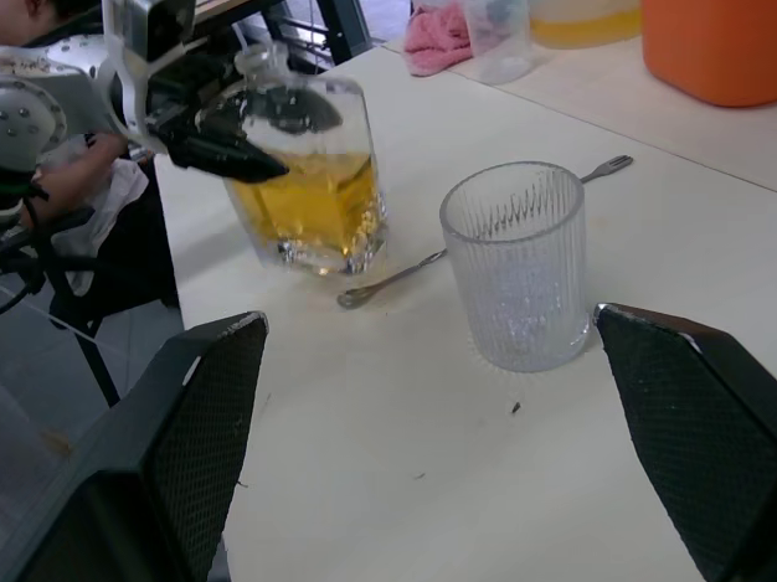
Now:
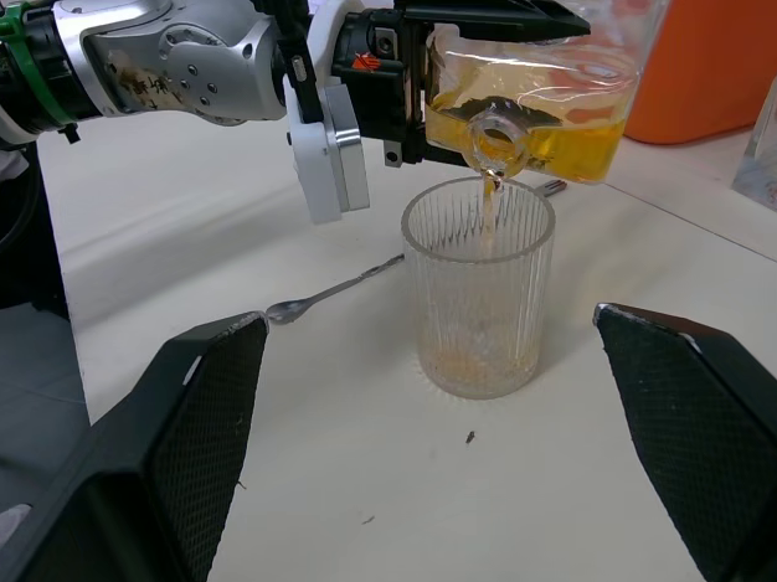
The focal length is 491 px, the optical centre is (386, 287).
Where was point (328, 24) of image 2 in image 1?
moved
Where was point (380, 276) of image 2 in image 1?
[441, 261]
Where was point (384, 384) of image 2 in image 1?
[440, 359]
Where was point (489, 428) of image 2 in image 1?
[536, 399]
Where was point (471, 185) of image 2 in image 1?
[508, 171]
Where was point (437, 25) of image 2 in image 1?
moved
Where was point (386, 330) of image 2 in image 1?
[444, 311]
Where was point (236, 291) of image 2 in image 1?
[313, 280]
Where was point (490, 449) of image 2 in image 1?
[536, 418]
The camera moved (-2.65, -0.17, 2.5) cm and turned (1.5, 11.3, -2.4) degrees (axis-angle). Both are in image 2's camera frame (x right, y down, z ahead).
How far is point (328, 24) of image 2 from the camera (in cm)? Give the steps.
In image 1: it moved, so can't triangulate
Depth ≈ 20.2 cm
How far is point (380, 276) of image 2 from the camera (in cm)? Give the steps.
In image 1: (441, 261)
Lens distortion: small
Corrected for the turn = (441, 261) rotated by (-1.5, -11.3, 2.4) degrees = (345, 274)
Shift in x = 345 - 380 = -35 px
Pixels from centre = 345 - 386 = -41 px
Depth = (focal length × move right - pixels from centre × move ahead) / shift = (491 × (-2.65) - (-41) × 2.5) / (-35) = (-1301.15 - (-102.5)) / (-35) = -1198.65 / (-35) = 34.2 cm
